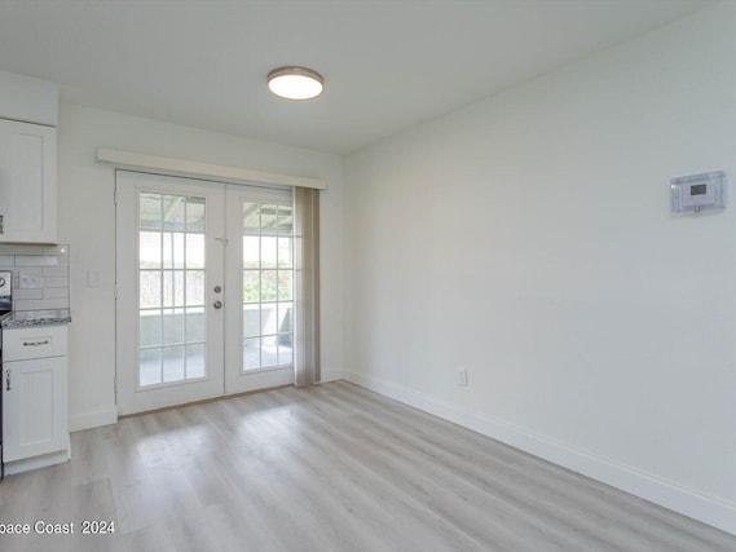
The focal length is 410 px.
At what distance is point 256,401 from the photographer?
385cm

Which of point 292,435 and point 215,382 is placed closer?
point 292,435

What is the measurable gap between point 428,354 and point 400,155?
1.88m

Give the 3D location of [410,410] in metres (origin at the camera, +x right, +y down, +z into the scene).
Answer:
(0.38, 1.20, 3.70)

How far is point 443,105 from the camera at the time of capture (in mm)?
3287

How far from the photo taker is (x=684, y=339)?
2211 millimetres

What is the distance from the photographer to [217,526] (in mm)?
1992

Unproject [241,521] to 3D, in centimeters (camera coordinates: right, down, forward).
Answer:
(-64, 124, 204)

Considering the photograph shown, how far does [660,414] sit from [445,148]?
7.77 ft

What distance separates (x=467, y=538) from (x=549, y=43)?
2.69 meters

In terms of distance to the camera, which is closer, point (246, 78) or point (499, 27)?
point (499, 27)

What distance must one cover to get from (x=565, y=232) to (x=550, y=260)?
206 mm

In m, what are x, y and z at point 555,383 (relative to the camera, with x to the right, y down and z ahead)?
(1.22, 0.70, 2.74)

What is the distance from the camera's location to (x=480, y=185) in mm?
3197

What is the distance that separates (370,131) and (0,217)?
2905mm

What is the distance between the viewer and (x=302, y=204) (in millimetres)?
4344

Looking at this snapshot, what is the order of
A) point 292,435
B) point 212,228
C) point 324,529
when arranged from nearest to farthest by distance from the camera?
point 324,529 < point 292,435 < point 212,228

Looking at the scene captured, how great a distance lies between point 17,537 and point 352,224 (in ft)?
11.8

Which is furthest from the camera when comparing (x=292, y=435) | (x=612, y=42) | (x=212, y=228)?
(x=212, y=228)

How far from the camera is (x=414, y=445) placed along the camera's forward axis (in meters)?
2.96

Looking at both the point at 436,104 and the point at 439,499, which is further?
the point at 436,104

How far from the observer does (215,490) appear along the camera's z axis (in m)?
2.31

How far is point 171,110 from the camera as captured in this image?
3.28 metres
